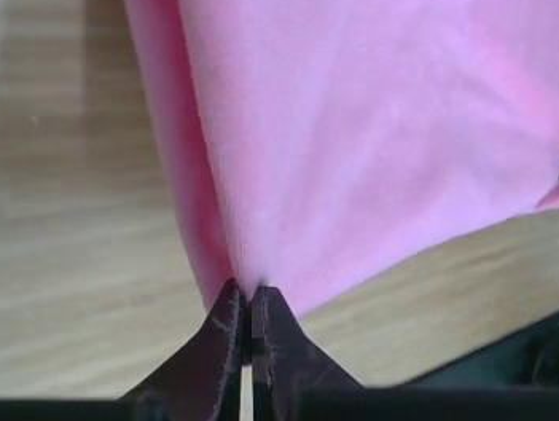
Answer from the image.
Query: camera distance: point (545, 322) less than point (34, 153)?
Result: No.
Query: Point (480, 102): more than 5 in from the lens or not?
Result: Yes.
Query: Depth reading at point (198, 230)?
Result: 6.9 in.
